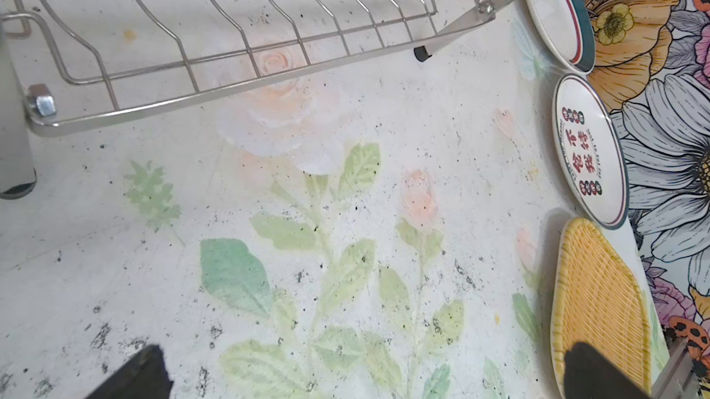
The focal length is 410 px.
Suppose the image is cut in two down the middle and only the right piece is saved. Is the part of the dish rack @ (192, 11) in the saved piece? no
Suppose someone pokes the dish rack @ (192, 11) so it slides right in the picture; does it go away from the centre or toward the centre of the frame? toward the centre
Starting at the middle of the photo, does the path to the yellow woven plate @ (597, 309) head away from or towards the left border? away from
If every pixel's x were replaced by width minus x, which side would the yellow woven plate @ (597, 309) land on, right or left? left
